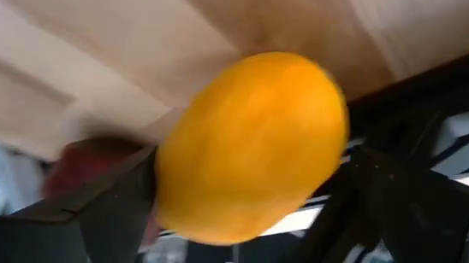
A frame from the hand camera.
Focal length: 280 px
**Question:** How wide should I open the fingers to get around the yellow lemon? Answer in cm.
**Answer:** approx. 5.6 centimetres

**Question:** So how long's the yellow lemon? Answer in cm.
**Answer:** approx. 8.0 centimetres

